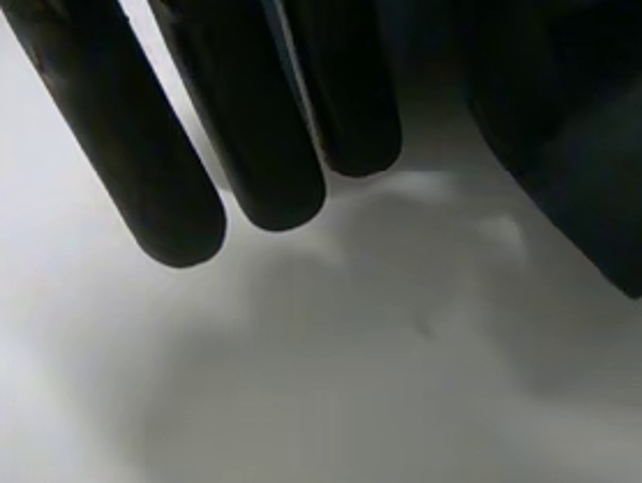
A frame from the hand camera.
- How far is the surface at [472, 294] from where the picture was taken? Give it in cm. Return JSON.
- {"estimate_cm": 15.6}
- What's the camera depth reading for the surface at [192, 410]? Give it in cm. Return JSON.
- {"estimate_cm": 16.6}
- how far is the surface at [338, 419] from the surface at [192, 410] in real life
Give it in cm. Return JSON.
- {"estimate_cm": 3.1}
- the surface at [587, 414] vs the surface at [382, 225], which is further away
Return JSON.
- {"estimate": "surface at [382, 225]"}
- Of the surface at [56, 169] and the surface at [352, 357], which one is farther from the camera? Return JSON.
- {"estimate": "surface at [56, 169]"}
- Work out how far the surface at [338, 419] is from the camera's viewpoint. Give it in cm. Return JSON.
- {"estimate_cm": 14.8}
